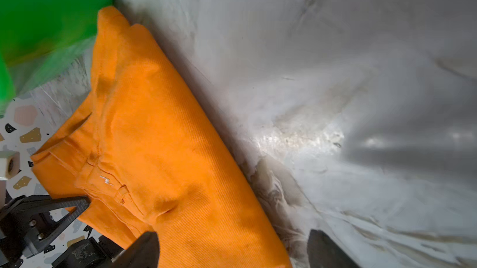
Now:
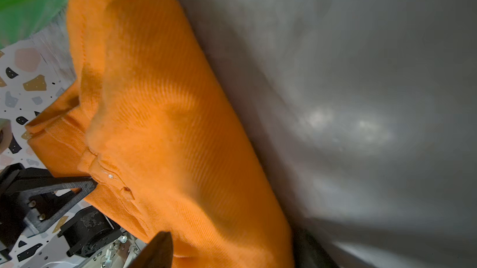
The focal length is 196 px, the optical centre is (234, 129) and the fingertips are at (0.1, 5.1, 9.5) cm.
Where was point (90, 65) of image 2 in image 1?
[103, 75]
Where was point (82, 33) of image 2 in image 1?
[101, 54]
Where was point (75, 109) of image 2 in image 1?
[76, 131]
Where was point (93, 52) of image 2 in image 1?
[107, 66]
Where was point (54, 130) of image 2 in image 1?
[57, 151]
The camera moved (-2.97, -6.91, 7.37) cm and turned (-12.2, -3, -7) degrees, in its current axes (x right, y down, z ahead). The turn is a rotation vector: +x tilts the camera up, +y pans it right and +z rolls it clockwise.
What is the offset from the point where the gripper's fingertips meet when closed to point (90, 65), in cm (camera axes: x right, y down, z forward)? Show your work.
Match in image 1: (103, 75)
Lens distortion: small
With the camera's turn undone = (103, 75) rotated by (12.2, 3, 7) degrees = (116, 13)
Disparity in y = 13 - 65 = -52 px
Pixels from centre = 13 - 129 = -116 px
Depth = (focal length * move down - pixels from centre * move ahead) / disparity = (196 * (-6.91) - (-116) * 7.37) / (-52) = (-1354.36 - (-854.92)) / (-52) = -499.44 / (-52) = 9.6 cm
Right of the camera: about -7.1 cm
Down from the camera: about -2.9 cm
From the fingertips = (right, down, depth) - fingertips = (-7.1, -2.9, 9.6) - (0.1, 5.1, 9.5) = (-7.2, -8.0, 0.1) cm
Between the fingers? no
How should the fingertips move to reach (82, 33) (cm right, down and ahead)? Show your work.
Match in image 1: (101, 54)
Lens distortion: small, but non-square pixels can throw off triangulation
Estimated depth: about 9.0 cm
Right of the camera: about -7.0 cm
Down from the camera: about -4.1 cm
From the fingertips = (right, down, depth) - fingertips = (-7.0, -4.1, 9.0) - (0.1, 5.1, 9.5) = (-7.1, -9.2, -0.5) cm
Between the fingers? no
